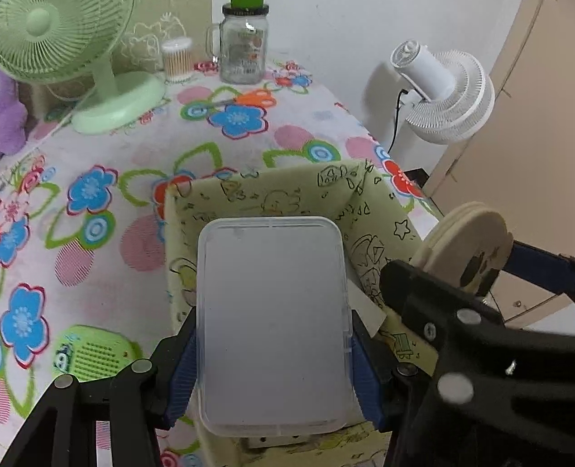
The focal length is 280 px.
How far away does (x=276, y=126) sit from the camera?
14.58 inches

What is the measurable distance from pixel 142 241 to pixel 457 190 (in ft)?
4.488

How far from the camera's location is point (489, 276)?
0.391ft

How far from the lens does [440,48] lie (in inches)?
26.25

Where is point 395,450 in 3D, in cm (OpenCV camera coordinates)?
(2.7, 5.1, 4.8)

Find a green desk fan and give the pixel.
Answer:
(61, 25)

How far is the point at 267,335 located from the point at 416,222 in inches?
10.88

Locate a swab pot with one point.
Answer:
[177, 59]

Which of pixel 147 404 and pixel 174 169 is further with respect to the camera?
pixel 174 169

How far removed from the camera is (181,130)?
0.349m

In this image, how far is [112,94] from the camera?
349mm

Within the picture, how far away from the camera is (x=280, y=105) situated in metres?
0.401

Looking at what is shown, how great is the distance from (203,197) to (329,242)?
106mm

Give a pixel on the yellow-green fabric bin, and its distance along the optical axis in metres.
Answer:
(269,197), 0.200 metres

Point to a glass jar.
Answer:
[244,47]

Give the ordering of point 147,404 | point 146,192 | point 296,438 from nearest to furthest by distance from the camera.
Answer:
point 147,404 → point 296,438 → point 146,192

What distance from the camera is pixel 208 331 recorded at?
9.3 centimetres

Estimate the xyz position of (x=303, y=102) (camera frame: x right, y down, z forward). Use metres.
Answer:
(0.027, -0.213, 0.415)

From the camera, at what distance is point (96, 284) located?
224 mm

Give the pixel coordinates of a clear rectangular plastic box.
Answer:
(272, 323)

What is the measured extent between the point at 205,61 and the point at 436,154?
3.972 feet

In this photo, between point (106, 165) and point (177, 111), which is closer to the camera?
point (106, 165)
